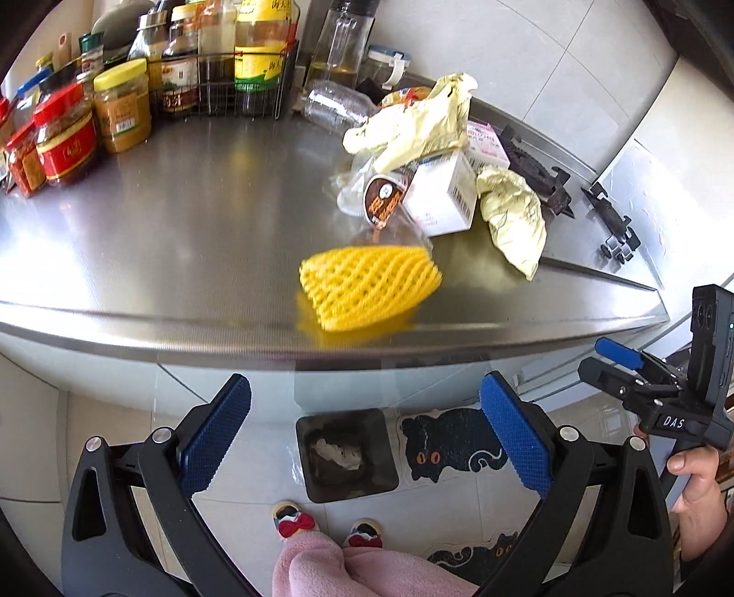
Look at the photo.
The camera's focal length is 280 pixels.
[request] The spot at pixel x=421, y=287 — depth in cm?
[reply] The spot at pixel x=421, y=287 appears at a camera distance of 19.0 centimeters.
[request] Report the depth value at the spot at pixel x=350, y=473. (Unit: cm)
[reply] The range from the camera to the spot at pixel x=350, y=473 is 65.3 centimeters.
[request] What's the z-distance of the spot at pixel x=418, y=114 from the camera in cm?
[reply] The spot at pixel x=418, y=114 sits 18.1 centimeters from the camera.
[request] Estimate depth: the spot at pixel x=241, y=518. (Unit: cm)
[reply] As far as I can tell, the spot at pixel x=241, y=518 is 62.7 centimeters from the camera.
[request] Looking at this photo, what's the depth of the spot at pixel x=480, y=183 in cm?
[reply] The camera sees the spot at pixel x=480, y=183 at a depth of 21.8 centimeters.
[request] More than 40 centimeters between the camera and the spot at pixel x=429, y=460? Return a boolean.
[reply] true
[request] I'm checking: the spot at pixel x=392, y=279 further than 8 centimeters from the camera? Return a boolean.
[reply] true
